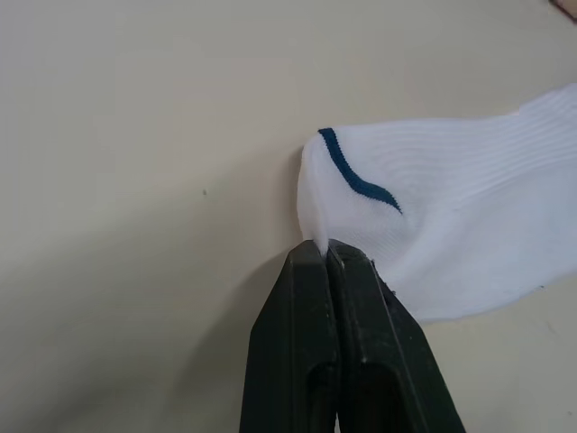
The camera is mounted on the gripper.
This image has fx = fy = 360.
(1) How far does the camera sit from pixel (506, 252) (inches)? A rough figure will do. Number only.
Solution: 5
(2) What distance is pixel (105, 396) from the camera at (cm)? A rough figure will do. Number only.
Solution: 8
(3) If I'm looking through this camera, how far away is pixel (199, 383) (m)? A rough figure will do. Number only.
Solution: 0.08
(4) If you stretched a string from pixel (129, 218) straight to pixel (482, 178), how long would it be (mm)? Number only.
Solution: 126
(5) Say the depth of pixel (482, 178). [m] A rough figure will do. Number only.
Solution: 0.14
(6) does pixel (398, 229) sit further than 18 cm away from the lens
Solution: No.
